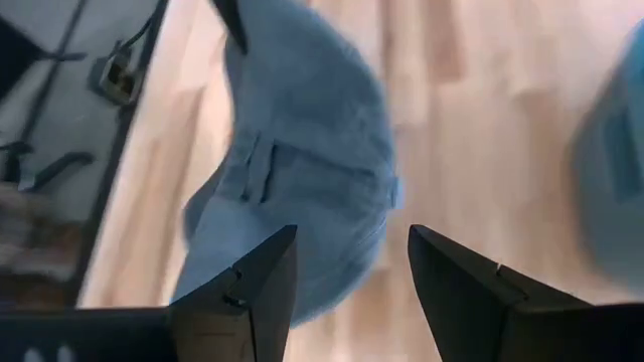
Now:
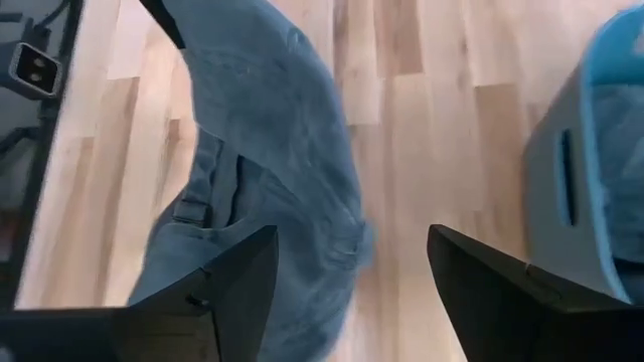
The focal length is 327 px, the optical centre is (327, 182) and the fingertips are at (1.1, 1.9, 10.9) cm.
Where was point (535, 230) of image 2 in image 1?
[589, 218]
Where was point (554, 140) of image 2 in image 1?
[598, 132]
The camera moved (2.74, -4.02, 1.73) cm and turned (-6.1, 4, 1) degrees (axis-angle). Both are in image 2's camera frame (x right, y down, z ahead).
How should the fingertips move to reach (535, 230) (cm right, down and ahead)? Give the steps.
Match in image 1: (589, 218)
Lens distortion: small
Without the rotation = (589, 218) rotated by (6.1, -4, -1) degrees = (553, 178)
Parallax in y = 178 - 230 = -52 px
Pixels from centre = 178 - 182 = -4 px
Depth = (focal length * move down - pixels from centre * move ahead) / parallax = (327 * (-4.02) - (-4) * 1.73) / (-52) = (-1314.54 - (-6.92)) / (-52) = -1307.62 / (-52) = 25.1 cm
Right of the camera: about 16.2 cm
Down from the camera: about 3.7 cm
From the fingertips = (right, down, depth) - fingertips = (16.2, 3.7, 25.1) - (1.1, 1.9, 10.9) = (15.1, 1.8, 14.2) cm
Between the fingers? no
